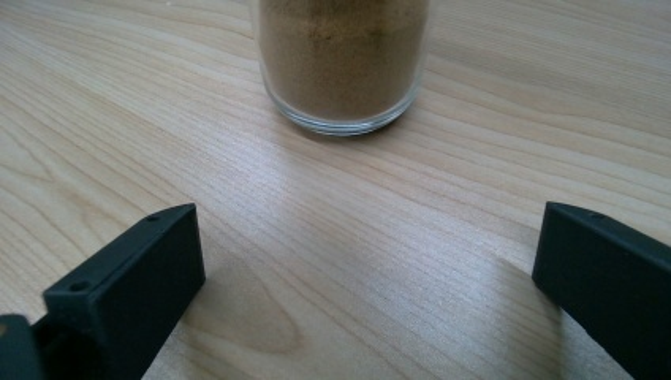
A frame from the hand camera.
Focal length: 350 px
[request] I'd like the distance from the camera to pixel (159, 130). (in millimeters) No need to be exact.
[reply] Roughly 84 mm.
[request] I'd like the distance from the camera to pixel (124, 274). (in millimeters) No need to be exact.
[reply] Roughly 39 mm.
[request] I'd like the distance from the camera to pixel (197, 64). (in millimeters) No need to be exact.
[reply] Roughly 100 mm.
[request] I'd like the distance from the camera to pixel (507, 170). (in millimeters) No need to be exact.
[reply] Roughly 77 mm.
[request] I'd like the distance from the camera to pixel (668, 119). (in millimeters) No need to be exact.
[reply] Roughly 87 mm.
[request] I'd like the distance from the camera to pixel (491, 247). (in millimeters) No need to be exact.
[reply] Roughly 65 mm.
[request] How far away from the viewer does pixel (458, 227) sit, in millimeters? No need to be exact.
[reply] Roughly 68 mm.
